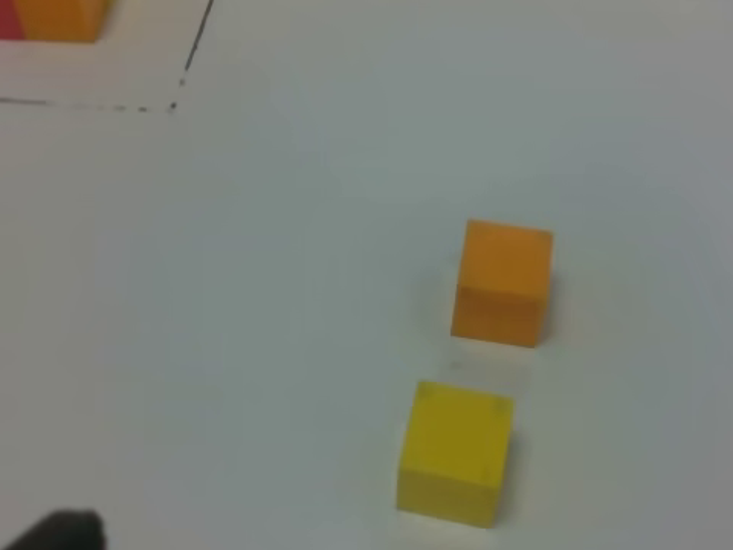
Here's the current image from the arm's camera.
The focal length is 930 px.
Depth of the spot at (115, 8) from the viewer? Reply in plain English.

Estimated at 0.627 meters.

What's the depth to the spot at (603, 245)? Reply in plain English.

Approximately 0.483 meters.

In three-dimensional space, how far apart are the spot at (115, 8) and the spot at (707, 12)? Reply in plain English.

0.391 meters or so.

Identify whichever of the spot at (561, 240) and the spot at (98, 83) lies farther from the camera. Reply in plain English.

My answer is the spot at (98, 83).

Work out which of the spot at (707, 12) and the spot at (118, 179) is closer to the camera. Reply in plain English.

the spot at (118, 179)

